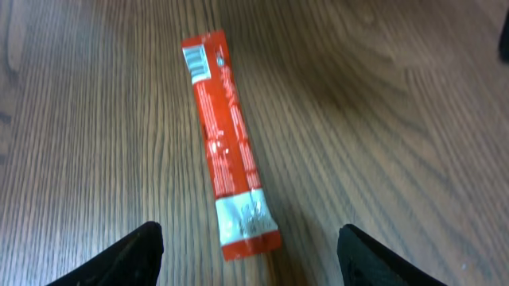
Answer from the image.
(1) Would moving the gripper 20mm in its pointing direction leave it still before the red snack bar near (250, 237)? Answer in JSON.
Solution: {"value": true}
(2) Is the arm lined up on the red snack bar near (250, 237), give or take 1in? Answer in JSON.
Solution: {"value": false}
